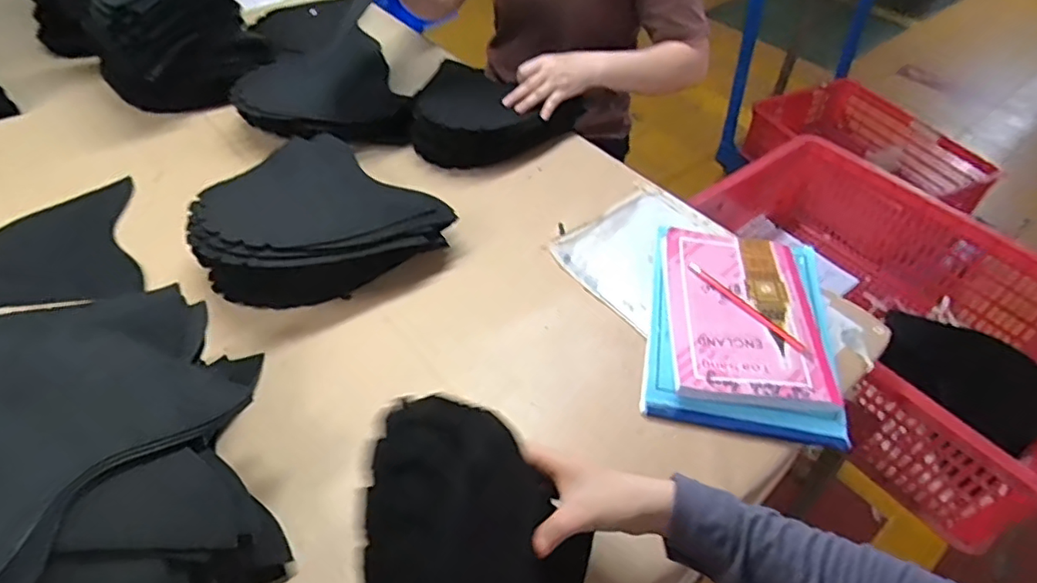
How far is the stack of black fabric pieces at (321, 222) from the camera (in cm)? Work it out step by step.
Edges: (223, 298), (428, 194)
Actual size ≈ 30.1 cm
Apparent size = √((428 - 223)² + (298 - 194)²) = 230 px
Focal length ≈ 590 px
Depth = focal length × actual size / apparent size = 590 × 30.1 / 230 = 77.2 cm
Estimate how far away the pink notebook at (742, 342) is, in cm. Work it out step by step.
Edges: (752, 239), (752, 404)
Actual size ≈ 19.9 cm
Apparent size = 404 - 239 = 165 px
Depth = focal length × actual size / apparent size = 590 × 19.9 / 165 = 71.2 cm
